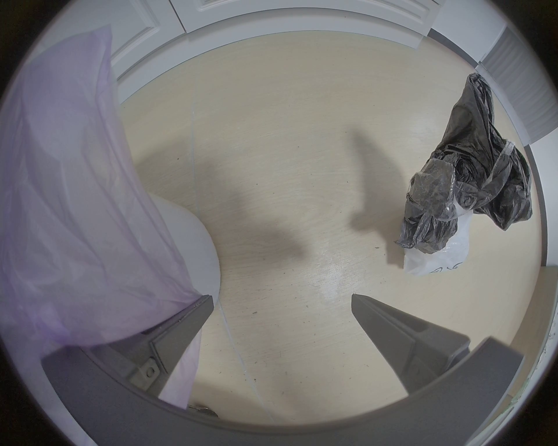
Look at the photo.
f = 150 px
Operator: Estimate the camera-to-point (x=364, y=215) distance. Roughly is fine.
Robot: about 17 centimetres
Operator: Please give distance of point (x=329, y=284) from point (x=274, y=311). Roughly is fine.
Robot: about 8 centimetres
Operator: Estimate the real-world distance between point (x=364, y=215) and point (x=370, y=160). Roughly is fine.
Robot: about 8 centimetres
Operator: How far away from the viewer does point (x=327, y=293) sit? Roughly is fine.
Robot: about 17 centimetres
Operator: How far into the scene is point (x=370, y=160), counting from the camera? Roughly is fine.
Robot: about 18 centimetres
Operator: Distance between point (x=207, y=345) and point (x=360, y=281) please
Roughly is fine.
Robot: about 23 centimetres
